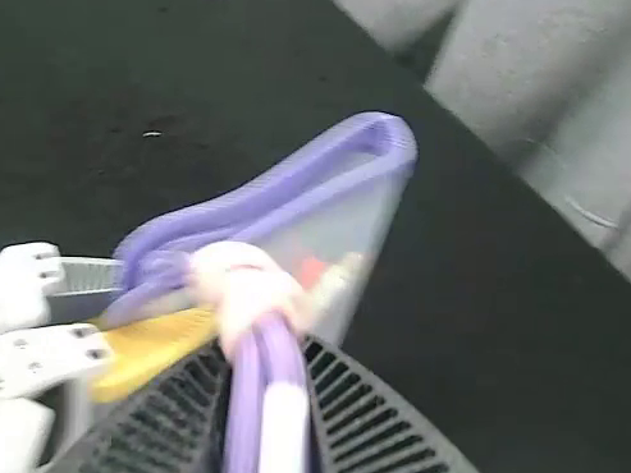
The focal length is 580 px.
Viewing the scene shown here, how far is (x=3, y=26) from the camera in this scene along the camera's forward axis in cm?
51.1

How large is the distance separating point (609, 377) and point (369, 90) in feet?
1.060

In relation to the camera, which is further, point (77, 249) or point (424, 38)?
point (424, 38)

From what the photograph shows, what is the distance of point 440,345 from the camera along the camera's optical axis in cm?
42.6

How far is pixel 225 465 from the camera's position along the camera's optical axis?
100mm

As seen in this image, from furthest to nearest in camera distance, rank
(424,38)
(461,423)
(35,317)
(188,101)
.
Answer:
(424,38), (188,101), (461,423), (35,317)

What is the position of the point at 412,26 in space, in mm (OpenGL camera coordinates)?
(114, 248, -691)

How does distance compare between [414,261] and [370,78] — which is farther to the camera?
[370,78]

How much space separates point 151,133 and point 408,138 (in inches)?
9.00

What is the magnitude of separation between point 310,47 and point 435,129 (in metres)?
0.149

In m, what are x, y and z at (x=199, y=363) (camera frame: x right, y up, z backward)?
(-0.023, -0.025, -0.115)

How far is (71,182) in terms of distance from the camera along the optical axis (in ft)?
1.438

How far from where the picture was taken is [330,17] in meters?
0.610

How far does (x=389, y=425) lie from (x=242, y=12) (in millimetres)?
559

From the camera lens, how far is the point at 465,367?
42.1cm

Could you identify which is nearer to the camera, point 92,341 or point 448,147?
point 92,341

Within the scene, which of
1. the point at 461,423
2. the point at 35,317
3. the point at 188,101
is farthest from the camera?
the point at 188,101

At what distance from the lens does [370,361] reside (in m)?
0.409

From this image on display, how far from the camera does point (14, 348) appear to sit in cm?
17.1

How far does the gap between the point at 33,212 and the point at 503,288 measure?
36.1 cm

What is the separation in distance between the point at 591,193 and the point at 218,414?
61.6cm

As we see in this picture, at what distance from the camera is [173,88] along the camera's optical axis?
0.511 m

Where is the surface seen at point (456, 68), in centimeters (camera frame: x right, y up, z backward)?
(16.1, 19.3, -67.3)
